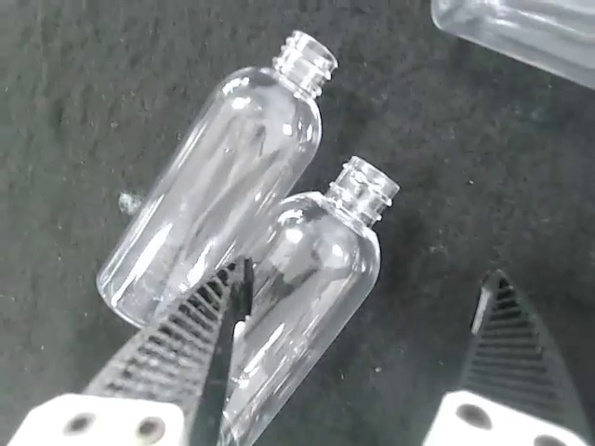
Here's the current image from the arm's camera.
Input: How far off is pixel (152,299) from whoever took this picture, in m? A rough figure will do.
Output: 0.15 m
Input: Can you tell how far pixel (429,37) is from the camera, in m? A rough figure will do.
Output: 0.13 m
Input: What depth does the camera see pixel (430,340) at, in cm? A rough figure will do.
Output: 13 cm
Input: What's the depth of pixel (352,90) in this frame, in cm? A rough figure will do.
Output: 14 cm
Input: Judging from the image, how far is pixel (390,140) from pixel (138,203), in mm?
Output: 108 mm
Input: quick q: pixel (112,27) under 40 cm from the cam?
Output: yep
